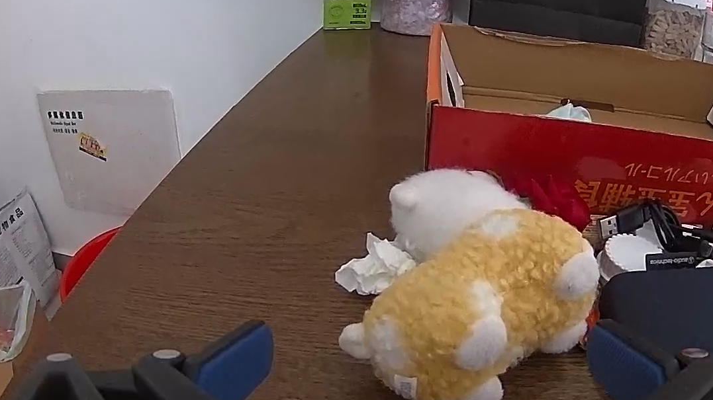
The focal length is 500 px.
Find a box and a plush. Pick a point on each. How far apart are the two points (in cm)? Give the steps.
Box: pixel (650, 143), depth ≈ 26.5 cm
Plush: pixel (510, 289), depth ≈ 18.0 cm
Offset in the image plane ≈ 11.8 cm
Depth offset = 26.5 − 18.0 = 8.5 cm
Straight-line distance = √(offset in the image plane² + depth offset²) = √(11.8² + 8.5²) = 14.5 cm
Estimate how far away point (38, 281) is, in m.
1.050
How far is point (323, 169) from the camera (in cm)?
34.3
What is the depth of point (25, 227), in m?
1.015
